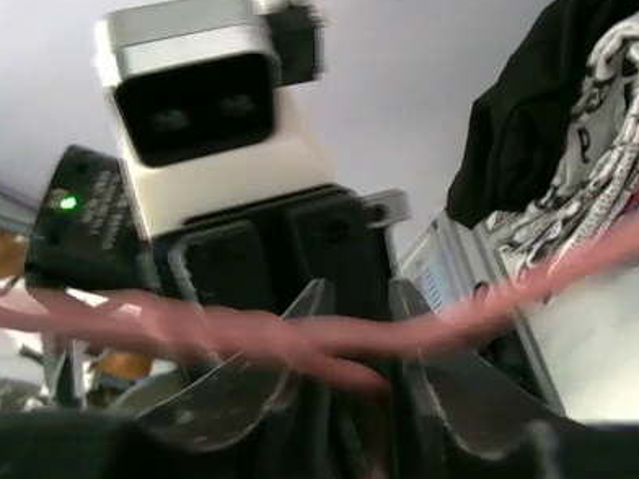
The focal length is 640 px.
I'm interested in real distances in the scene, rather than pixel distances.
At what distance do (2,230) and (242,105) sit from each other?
30.18 inches

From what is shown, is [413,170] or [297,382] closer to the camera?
[297,382]

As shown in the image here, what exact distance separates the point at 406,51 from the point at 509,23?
0.383ft

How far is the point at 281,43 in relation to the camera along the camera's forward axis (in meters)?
0.164

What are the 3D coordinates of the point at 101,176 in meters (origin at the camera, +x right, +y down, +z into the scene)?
(-0.084, -0.025, 0.255)

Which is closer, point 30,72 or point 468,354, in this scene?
point 468,354

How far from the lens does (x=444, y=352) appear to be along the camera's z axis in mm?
97

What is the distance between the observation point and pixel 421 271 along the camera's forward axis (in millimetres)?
878

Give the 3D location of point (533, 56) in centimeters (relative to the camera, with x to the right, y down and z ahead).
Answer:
(16.4, -14.0, 47.0)

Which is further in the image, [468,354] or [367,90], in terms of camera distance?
[367,90]

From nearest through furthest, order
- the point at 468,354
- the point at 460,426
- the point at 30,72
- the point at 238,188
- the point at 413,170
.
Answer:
1. the point at 460,426
2. the point at 468,354
3. the point at 238,188
4. the point at 30,72
5. the point at 413,170

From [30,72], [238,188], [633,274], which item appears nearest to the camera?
[238,188]

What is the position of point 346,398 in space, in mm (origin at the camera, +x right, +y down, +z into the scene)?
(7, 39, 161)

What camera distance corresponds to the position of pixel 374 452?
0.155 meters

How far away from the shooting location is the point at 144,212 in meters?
0.182

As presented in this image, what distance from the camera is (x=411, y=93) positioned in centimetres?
73.8

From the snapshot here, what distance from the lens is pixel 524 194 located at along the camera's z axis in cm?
53.3

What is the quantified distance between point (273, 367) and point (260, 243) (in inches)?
3.07

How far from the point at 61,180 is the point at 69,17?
491 millimetres

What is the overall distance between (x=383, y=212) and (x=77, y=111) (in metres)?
0.654

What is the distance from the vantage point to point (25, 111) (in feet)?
2.445

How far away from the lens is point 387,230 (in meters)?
0.178

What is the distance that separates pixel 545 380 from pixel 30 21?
638mm
